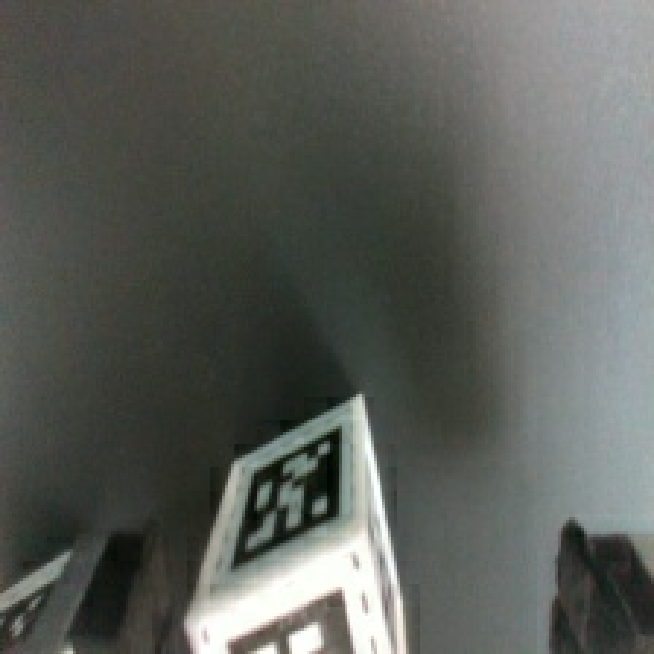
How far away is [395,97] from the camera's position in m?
0.09

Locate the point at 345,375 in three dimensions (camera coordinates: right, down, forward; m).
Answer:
(0.003, 0.007, 0.100)

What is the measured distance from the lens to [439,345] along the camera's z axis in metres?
0.10

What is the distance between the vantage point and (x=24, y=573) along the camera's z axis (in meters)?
0.11

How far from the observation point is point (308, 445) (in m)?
0.10

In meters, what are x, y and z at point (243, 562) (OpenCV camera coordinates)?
(-0.015, 0.023, 0.080)

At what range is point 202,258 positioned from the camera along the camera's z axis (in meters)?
0.10

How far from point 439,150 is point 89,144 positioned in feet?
0.23

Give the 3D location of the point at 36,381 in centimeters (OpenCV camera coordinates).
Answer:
(-6.5, 0.7, 10.2)

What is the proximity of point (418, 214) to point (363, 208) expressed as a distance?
0.01m

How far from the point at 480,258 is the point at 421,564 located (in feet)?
0.14

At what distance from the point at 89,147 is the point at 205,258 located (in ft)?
0.09

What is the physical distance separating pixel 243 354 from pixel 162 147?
29 mm

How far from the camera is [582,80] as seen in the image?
89 mm

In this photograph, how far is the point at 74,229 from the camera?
0.10 metres

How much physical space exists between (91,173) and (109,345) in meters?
0.02

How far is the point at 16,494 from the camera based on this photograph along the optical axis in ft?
0.35

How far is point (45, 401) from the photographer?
0.10 m
